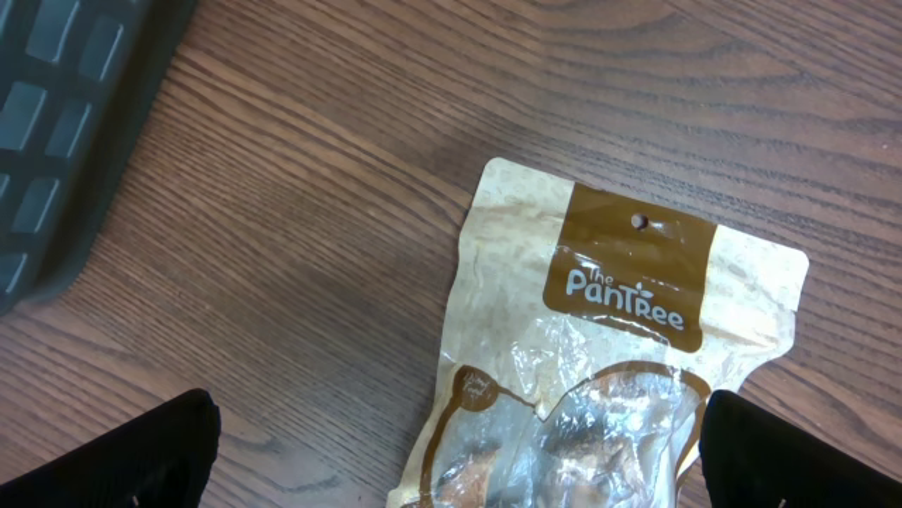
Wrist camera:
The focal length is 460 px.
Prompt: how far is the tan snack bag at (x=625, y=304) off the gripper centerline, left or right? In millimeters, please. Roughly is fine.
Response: right by 75

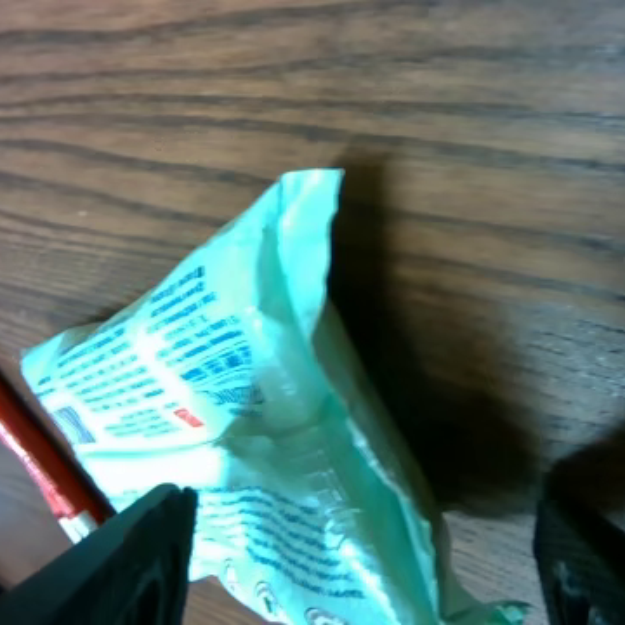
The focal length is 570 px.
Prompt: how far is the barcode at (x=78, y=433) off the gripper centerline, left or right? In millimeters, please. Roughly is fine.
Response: left by 75

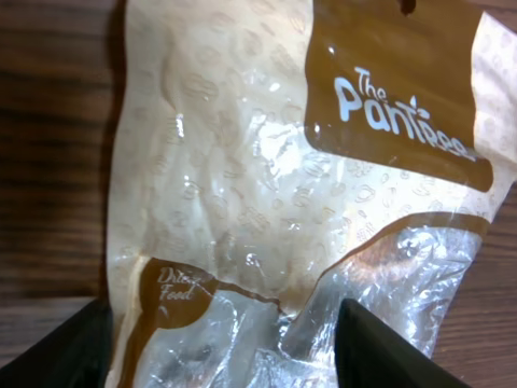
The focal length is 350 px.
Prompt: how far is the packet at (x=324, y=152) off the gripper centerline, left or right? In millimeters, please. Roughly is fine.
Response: right by 27

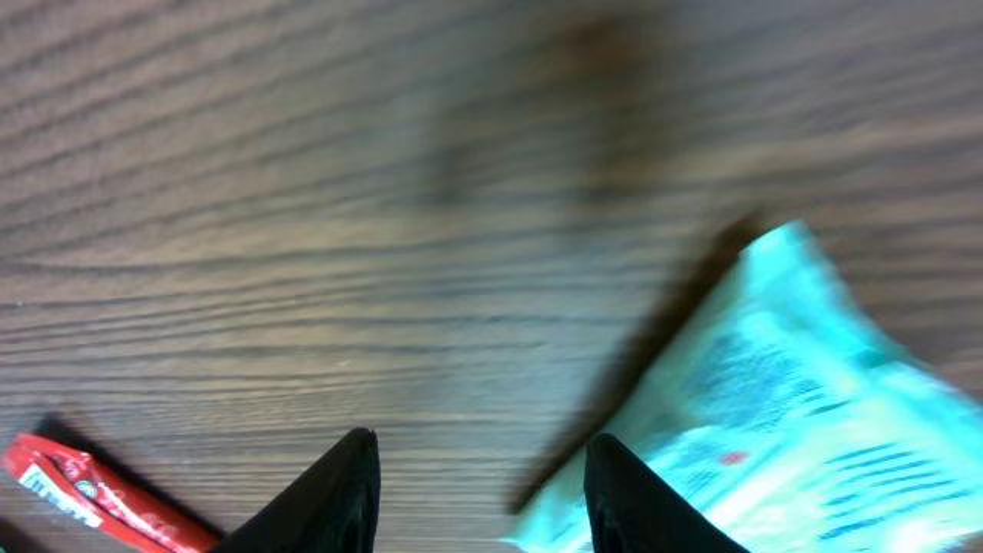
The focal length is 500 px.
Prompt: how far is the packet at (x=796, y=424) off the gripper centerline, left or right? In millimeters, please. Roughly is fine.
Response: right by 77

